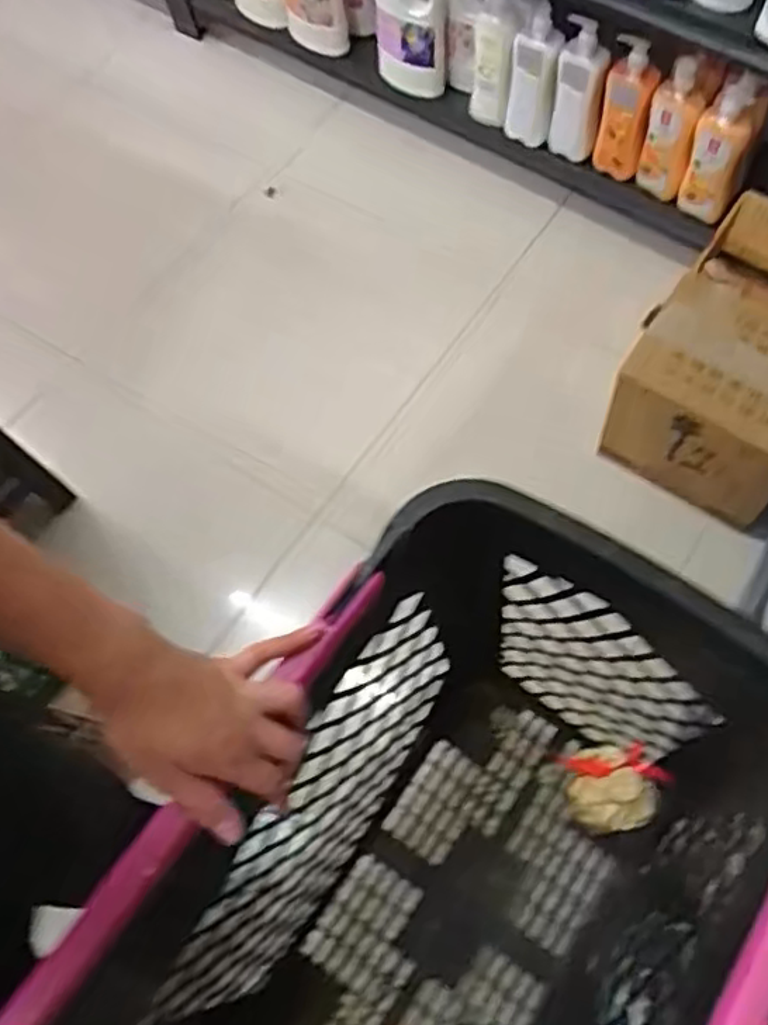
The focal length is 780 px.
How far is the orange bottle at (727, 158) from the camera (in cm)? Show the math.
Edge pixels: (748, 71), (695, 219)
True span ≈ 26.4 cm
Span in the image = sqrt((748 - 695)^2 + (219 - 71)^2) = 157 px
Depth = focal length * true span / span in the image = 780 * 26.4 / 157 = 131.2 cm
